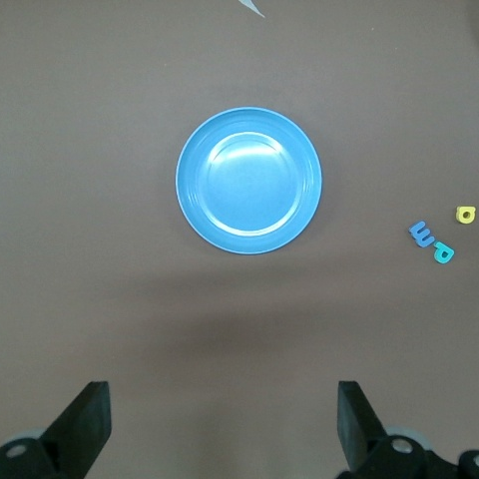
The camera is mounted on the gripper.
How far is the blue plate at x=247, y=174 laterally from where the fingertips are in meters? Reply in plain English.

Best guess: 0.007 meters right.

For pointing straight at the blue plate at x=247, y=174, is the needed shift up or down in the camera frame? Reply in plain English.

Go up to aim at the blue plate at x=247, y=174.

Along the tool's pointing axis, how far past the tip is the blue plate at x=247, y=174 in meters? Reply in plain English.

The blue plate at x=247, y=174 is 0.387 meters ahead.

